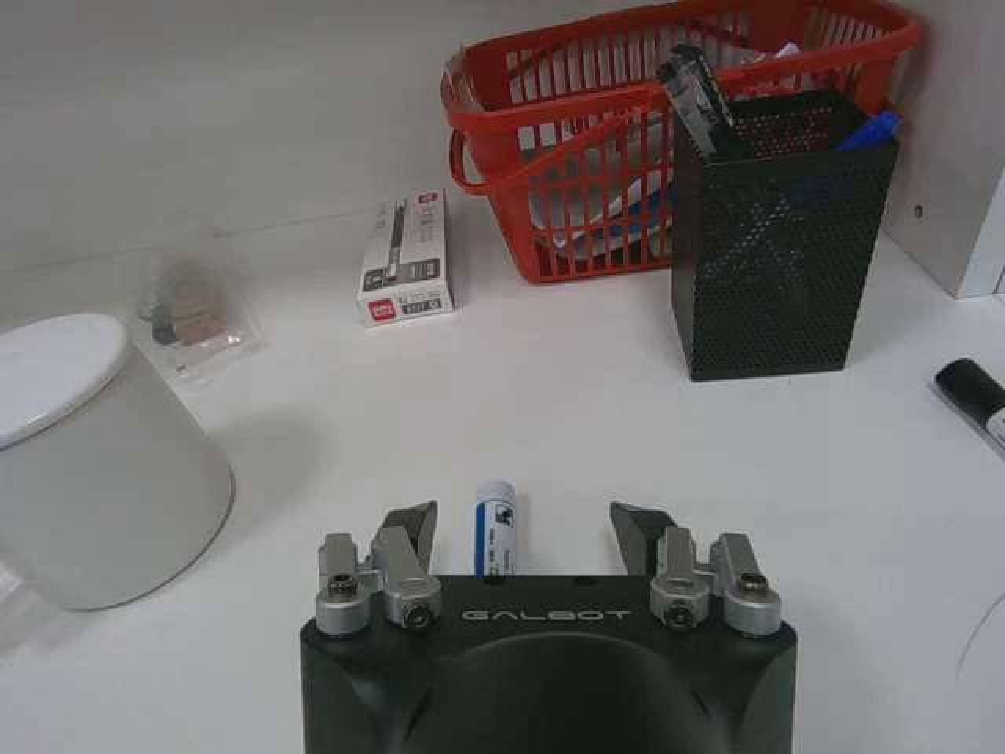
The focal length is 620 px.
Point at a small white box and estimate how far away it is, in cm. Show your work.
Pixel: (409, 261)
Endpoints: (365, 261), (448, 254)
Apparent span = √((448 − 365)² + (261 − 254)²) = 83 px
Real span ≈ 5.8 cm
Depth = focal length × real span ÷ apparent span = 620 × 5.8 ÷ 83 = 43.3 cm
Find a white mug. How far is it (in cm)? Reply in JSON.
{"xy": [91, 459], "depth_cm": 22.4}
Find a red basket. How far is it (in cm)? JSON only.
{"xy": [628, 110], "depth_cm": 29.7}
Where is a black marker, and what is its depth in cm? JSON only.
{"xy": [972, 393], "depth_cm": 25.1}
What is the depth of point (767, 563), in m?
0.225
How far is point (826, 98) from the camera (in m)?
0.273
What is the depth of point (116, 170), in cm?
50.5
